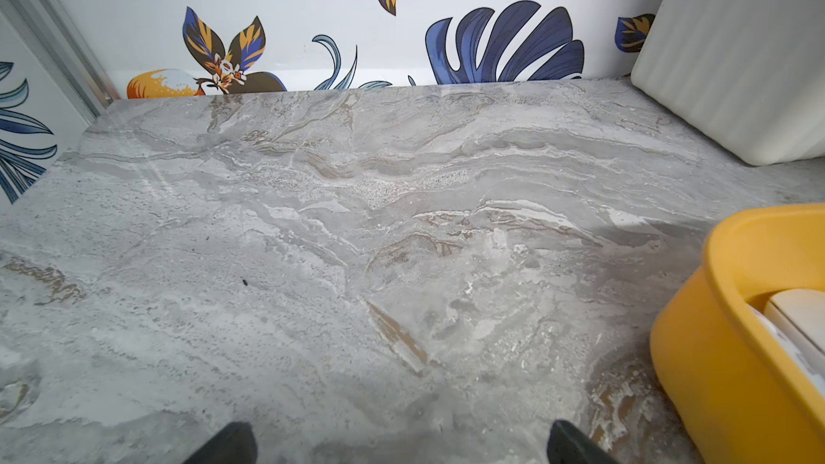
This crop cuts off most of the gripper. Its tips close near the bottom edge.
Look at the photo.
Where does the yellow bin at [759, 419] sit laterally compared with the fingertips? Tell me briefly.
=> Maybe 121 mm to the right.
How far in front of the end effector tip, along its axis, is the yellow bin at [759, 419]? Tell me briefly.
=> 11 mm from the fingertips.
